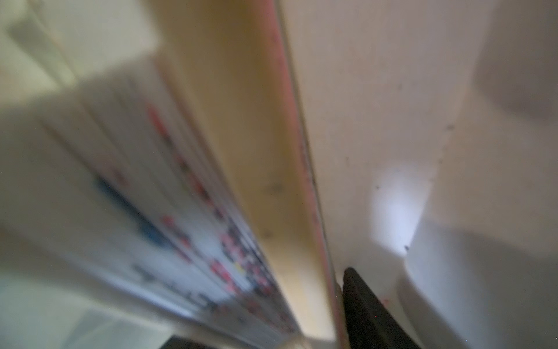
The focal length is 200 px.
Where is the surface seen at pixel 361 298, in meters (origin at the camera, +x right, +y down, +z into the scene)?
(0.027, 0.039, 0.065)

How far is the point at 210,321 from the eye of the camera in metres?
0.07

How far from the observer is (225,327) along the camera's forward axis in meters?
0.09

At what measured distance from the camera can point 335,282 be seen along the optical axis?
7.7cm

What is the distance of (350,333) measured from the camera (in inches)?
2.68

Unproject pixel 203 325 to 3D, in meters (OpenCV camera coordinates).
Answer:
(-0.027, 0.049, 0.067)

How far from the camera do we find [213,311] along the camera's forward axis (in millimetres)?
74

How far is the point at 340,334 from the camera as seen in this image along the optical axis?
73 mm

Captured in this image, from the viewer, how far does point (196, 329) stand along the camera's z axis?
66 mm

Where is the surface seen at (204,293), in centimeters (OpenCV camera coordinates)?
(-3.3, 4.9, 8.5)

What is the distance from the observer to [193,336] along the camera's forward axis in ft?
0.22

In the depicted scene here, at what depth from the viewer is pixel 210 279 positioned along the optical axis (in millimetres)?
83
